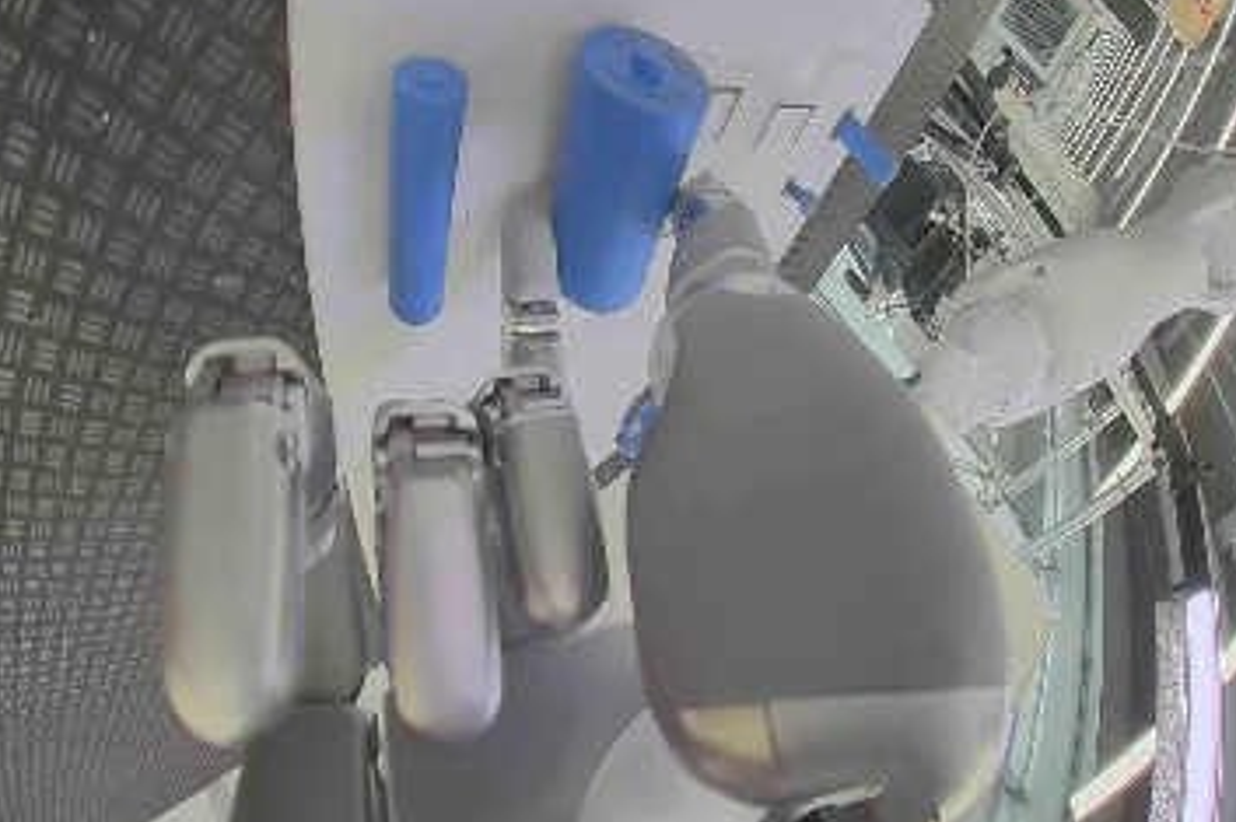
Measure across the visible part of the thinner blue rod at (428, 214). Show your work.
Physical size ~ 4.9 cm
Edge pixels: (428, 57), (428, 320)
Size in pixels = 320 - 57 = 263 px
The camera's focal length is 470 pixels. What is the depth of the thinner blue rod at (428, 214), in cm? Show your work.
Depth = focal length * physical size / size in pixels = 470 * 4.9 / 263 = 8.8 cm
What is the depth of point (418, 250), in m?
0.094
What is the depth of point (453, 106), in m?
0.077
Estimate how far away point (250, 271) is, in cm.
8.3
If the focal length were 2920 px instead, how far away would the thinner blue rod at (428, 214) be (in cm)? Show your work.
Depth = focal length * physical size / size in pixels = 2920 * 4.9 / 263 = 54.4 cm
